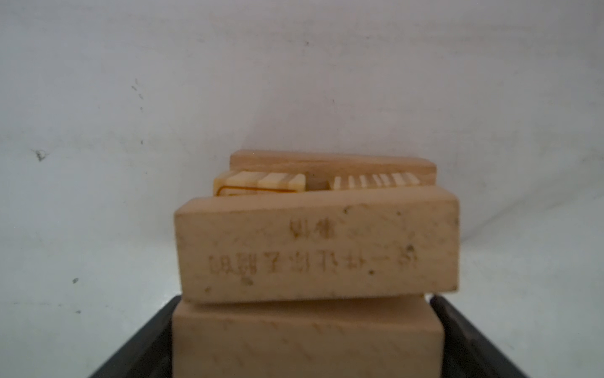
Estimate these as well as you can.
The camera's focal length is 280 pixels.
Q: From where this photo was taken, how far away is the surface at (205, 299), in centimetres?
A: 8.2 centimetres
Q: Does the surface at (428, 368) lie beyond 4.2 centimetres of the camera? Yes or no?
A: yes
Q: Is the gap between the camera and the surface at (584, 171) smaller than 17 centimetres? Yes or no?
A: yes
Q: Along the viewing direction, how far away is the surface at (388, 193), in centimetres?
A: 7.8 centimetres
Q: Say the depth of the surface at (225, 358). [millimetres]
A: 85 millimetres
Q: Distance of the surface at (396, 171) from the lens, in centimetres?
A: 10.0 centimetres
